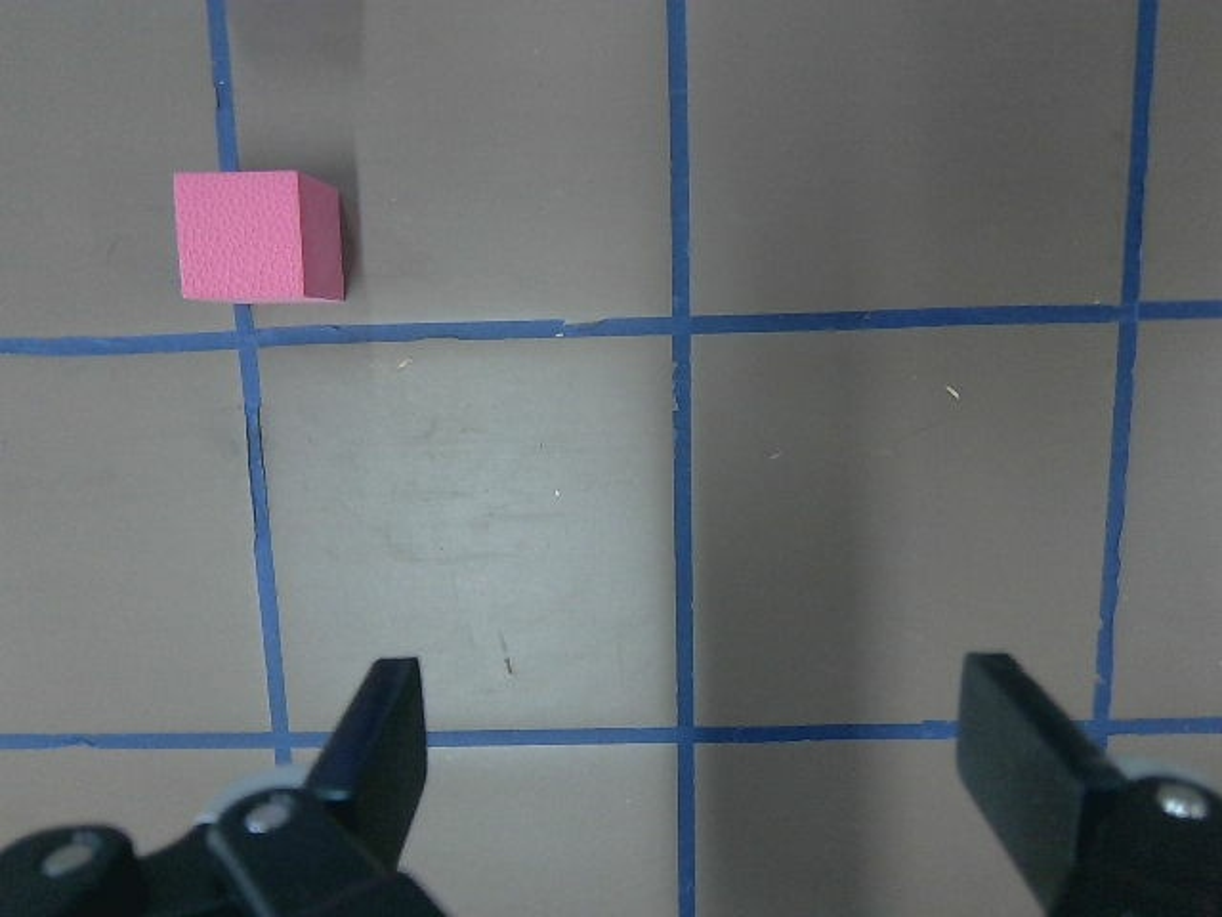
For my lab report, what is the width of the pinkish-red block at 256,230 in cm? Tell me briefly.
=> roughly 7.6 centimetres
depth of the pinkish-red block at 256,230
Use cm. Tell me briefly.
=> The pinkish-red block at 256,230 sits about 42.6 centimetres away.
